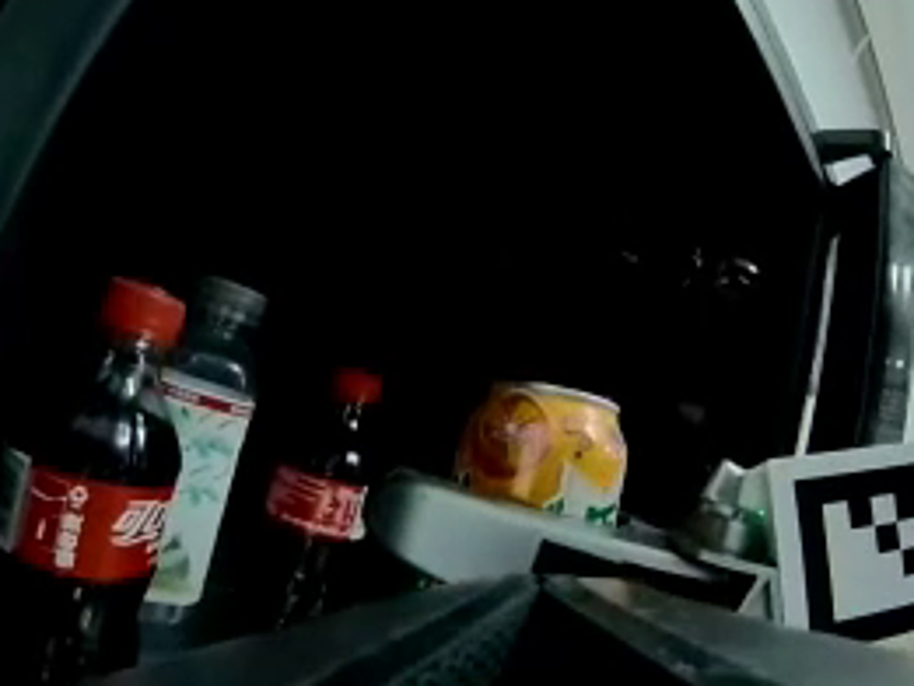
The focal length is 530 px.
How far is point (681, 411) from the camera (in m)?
0.307
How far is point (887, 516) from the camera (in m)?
0.133
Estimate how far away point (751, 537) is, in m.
0.154
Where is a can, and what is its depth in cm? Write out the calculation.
Location: (541, 446)
Edges: (467, 427), (624, 467)
Size in the image = sqrt((624 - 467)^2 + (467 - 427)^2) = 162 px
Real size ≈ 5.5 cm
Depth = focal length * real size / size in the image = 530 * 5.5 / 162 = 18.0 cm
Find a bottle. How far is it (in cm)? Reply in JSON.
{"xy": [75, 523], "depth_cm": 12.2}
